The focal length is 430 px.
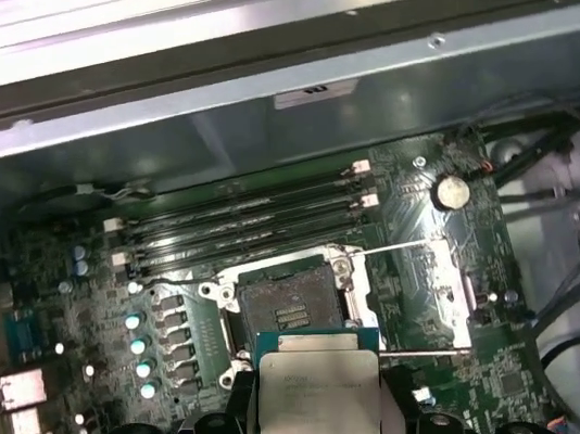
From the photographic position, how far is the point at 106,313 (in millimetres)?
258

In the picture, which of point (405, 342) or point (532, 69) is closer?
point (532, 69)

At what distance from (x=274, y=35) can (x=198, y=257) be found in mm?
169

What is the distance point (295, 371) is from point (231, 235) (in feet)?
0.404

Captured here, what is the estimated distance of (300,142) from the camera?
0.228 metres

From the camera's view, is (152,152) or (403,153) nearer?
(152,152)

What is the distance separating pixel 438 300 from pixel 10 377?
244 millimetres

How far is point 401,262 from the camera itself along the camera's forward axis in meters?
0.264

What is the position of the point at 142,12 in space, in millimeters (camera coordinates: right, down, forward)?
(-100, -139, 293)

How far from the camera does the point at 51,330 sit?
0.840 ft

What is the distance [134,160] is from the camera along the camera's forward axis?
0.644ft

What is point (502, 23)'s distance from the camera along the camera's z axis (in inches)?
4.76

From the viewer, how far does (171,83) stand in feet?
0.383

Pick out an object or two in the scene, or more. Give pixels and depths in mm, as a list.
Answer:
- cpu [316,408]: 151 mm

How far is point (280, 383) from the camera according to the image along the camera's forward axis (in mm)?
152

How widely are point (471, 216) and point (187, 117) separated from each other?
8.13 inches

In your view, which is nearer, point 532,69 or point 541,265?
point 532,69

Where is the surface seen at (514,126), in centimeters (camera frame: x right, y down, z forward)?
(15.0, -6.1, 28.7)
